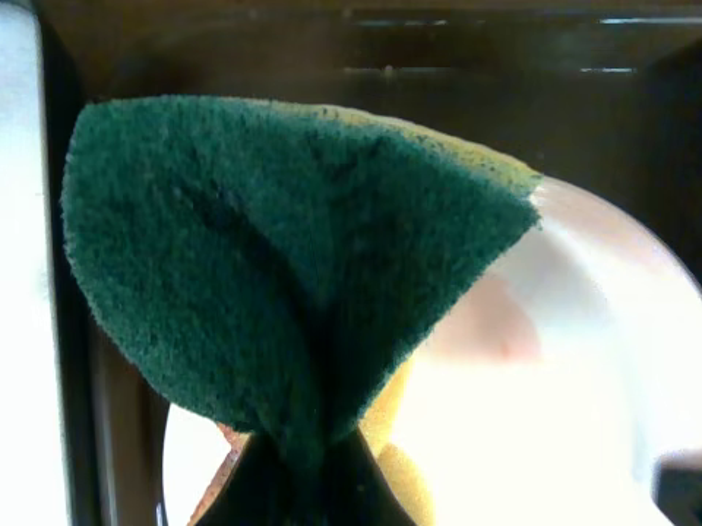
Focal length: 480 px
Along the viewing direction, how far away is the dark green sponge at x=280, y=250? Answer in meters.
~0.08 m
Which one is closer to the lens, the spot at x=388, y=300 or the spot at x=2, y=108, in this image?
The spot at x=388, y=300
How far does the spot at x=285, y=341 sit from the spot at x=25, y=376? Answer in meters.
~0.11 m
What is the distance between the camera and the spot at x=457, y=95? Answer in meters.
~0.16 m
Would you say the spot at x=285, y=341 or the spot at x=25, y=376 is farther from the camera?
The spot at x=25, y=376
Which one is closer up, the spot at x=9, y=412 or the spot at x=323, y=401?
The spot at x=323, y=401
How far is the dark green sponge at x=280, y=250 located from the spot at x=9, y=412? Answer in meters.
~0.12 m
